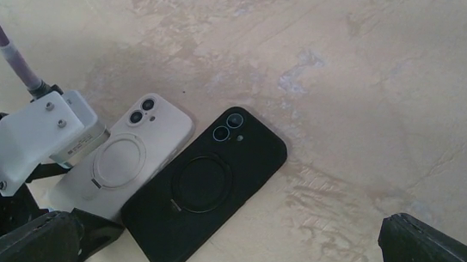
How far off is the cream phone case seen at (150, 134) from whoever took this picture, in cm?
33.4 cm
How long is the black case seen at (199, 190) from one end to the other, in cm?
14.9 cm
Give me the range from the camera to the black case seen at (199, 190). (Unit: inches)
11.5 in
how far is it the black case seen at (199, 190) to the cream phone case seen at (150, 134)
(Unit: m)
0.081 m
